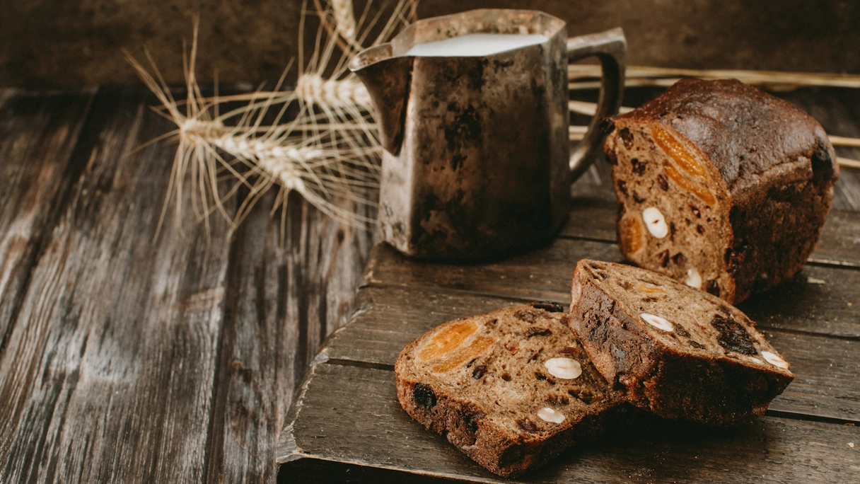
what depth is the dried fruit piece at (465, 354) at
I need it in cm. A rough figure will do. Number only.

38

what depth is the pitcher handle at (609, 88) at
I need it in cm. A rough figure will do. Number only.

45

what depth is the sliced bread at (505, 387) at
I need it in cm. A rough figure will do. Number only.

36

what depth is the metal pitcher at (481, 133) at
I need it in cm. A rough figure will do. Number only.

41

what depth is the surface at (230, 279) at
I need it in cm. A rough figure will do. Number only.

48

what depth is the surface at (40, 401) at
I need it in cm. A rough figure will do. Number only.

42

